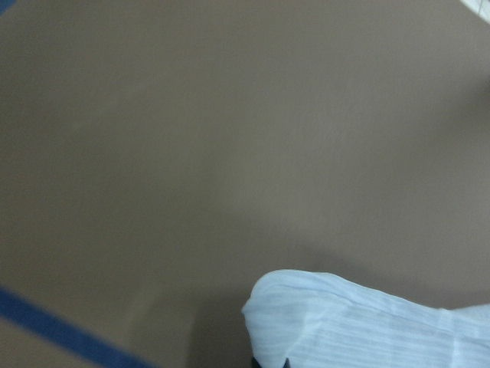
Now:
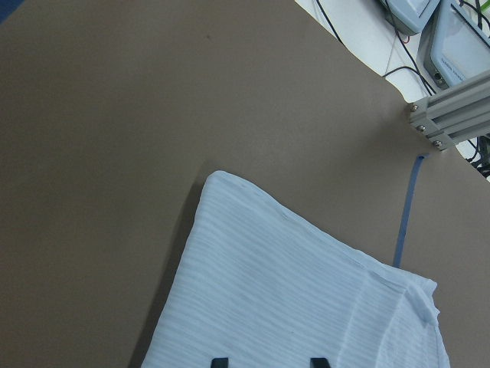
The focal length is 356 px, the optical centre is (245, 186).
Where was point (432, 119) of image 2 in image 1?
out of view
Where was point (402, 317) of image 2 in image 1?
out of view
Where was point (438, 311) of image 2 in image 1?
out of view
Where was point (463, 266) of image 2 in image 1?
out of view
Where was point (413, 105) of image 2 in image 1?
out of view
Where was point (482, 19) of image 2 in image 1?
out of view
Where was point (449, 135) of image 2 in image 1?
out of view
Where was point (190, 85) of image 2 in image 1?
[252, 77]
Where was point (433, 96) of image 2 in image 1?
out of view
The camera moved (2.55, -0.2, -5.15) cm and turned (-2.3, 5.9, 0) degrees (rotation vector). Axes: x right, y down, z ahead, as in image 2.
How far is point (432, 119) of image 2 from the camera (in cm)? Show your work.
Match in image 1: out of view, so can't triangulate
Estimated depth ≈ 41.6 cm
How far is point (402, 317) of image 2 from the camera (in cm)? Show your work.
Match in image 1: out of view, so can't triangulate
Estimated depth ≈ 35.4 cm
